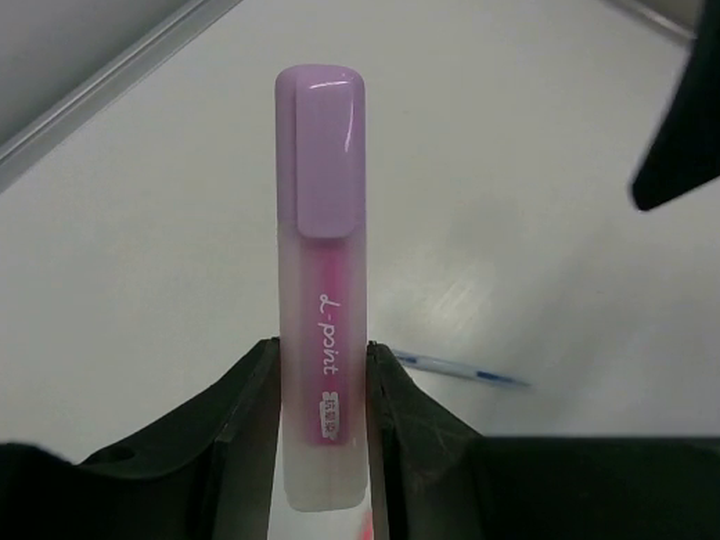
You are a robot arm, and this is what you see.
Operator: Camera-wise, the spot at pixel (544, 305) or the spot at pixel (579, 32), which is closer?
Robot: The spot at pixel (544, 305).
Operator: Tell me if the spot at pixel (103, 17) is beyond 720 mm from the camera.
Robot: No.
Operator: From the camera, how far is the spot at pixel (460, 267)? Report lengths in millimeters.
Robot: 478 mm.
